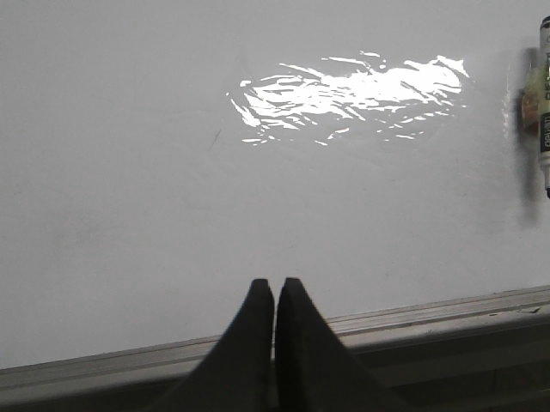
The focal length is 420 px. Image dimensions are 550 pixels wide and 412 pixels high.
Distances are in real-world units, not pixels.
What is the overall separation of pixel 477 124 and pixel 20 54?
1.018 feet

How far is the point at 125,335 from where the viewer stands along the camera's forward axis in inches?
9.09

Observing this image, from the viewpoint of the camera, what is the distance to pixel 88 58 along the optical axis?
0.937 ft

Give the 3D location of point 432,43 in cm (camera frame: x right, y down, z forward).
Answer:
(11.3, -10.5, 30.8)

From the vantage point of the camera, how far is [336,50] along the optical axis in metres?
0.303

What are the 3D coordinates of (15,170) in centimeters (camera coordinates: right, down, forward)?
(-15.8, -1.1, 25.9)

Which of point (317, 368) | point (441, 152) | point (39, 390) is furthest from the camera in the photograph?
point (441, 152)

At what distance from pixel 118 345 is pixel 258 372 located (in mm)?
184

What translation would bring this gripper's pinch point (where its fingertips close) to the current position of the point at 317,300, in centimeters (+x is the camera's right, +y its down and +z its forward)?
(2.4, 3.0, 12.4)

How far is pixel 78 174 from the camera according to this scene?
0.261m

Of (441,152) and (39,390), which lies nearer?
(39,390)

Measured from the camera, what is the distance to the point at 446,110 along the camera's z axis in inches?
11.58

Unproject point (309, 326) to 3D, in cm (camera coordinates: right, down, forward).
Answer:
(0.7, 2.8, 8.7)

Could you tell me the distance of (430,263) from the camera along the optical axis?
0.824 feet

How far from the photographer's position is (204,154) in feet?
0.895

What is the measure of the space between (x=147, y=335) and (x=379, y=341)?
0.125 m

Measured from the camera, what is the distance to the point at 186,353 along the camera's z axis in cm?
22.4

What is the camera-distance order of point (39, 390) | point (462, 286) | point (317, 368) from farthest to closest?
point (462, 286) > point (39, 390) > point (317, 368)

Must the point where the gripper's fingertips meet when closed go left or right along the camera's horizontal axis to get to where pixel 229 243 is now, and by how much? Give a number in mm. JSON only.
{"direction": "left", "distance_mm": 27}

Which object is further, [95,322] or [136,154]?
[136,154]

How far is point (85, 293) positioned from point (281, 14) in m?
0.226

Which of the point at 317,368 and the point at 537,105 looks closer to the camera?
the point at 317,368

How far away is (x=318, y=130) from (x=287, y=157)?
0.096ft

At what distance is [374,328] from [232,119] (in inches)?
6.13

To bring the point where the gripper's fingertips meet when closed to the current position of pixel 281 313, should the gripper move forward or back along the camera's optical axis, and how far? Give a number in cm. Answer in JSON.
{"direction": "back", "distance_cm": 2.2}

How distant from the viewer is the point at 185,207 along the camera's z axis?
26.0 cm

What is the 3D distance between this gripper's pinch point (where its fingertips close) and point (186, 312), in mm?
135
